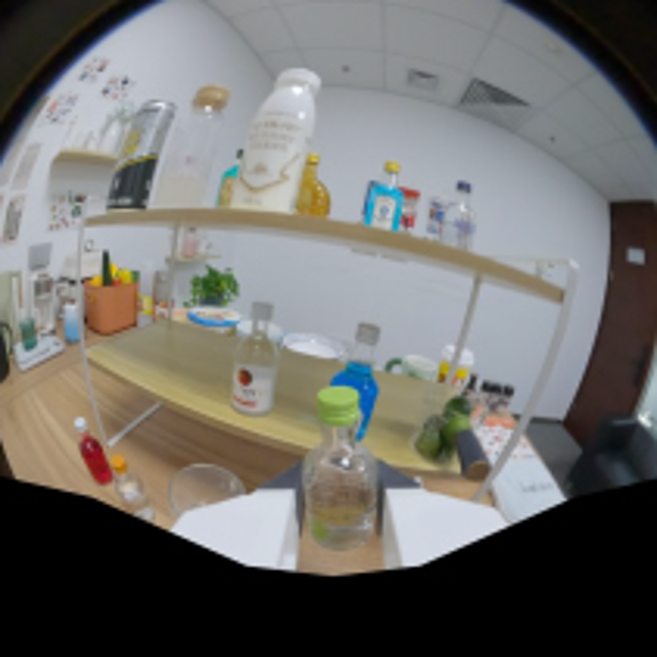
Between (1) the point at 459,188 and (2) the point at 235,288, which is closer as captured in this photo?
(1) the point at 459,188

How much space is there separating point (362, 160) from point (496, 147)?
1.17 meters

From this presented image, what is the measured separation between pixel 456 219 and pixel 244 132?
204.8 centimetres

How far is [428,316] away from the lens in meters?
1.97

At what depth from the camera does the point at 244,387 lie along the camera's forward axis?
216 mm

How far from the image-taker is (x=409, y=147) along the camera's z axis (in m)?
1.67

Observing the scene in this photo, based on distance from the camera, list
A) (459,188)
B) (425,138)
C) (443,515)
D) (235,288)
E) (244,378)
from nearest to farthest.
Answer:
(443,515) < (244,378) < (459,188) < (235,288) < (425,138)

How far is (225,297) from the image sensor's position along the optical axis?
145.1cm

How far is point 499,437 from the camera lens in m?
0.51

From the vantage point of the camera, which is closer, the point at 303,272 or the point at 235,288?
the point at 235,288

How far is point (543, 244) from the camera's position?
1.65m

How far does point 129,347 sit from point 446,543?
38.3 cm

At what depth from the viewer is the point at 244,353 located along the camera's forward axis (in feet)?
0.70

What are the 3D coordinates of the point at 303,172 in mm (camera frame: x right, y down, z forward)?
(-29, -180, 276)

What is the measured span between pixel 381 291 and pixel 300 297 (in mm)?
620

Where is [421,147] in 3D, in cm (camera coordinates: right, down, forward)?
(70.6, -139.0, 165.2)

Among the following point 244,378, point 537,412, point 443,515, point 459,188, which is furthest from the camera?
point 537,412

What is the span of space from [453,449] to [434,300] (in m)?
1.90

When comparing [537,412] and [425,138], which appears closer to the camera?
[425,138]

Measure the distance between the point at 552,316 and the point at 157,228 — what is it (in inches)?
116.11

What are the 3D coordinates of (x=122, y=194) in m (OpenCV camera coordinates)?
(-0.214, -0.140, 0.192)

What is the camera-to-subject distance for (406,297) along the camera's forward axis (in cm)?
196.5

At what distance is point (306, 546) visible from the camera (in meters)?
0.24
